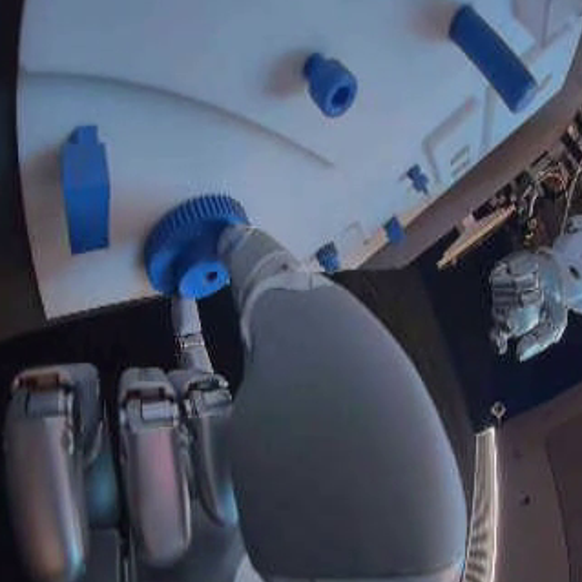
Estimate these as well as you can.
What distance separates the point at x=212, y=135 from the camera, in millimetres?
86 mm
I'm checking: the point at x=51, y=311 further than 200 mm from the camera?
no
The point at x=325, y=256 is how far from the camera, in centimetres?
24.0 cm
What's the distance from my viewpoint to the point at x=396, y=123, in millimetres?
127 mm
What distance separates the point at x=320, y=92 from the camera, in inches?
2.6 in
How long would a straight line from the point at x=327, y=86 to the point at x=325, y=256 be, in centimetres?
17.8 cm
